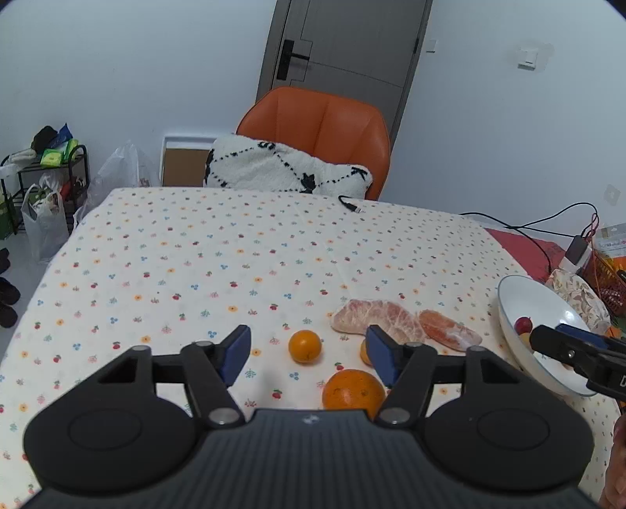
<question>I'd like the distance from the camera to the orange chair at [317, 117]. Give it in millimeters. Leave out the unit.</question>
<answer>847</answer>
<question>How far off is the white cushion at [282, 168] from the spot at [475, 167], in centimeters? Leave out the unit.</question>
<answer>87.8</answer>
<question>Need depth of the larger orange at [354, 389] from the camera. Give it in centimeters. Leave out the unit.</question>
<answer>16.8</answer>
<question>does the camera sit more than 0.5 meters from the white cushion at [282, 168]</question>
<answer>Yes.</answer>
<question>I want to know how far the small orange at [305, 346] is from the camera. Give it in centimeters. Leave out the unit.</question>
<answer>20.8</answer>
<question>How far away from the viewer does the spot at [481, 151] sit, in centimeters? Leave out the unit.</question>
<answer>104.1</answer>
